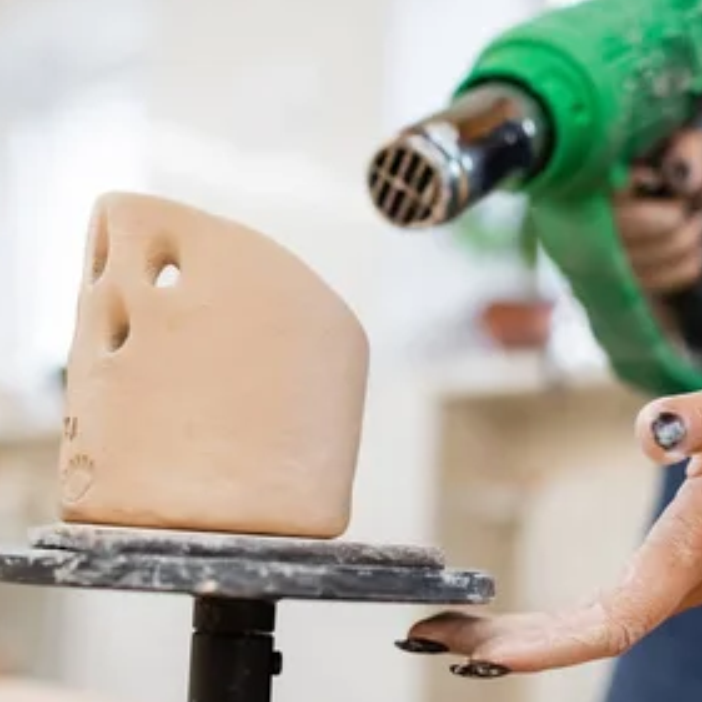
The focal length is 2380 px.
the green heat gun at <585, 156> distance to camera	990 mm
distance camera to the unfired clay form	839 mm
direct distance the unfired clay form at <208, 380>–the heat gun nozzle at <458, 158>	139 mm
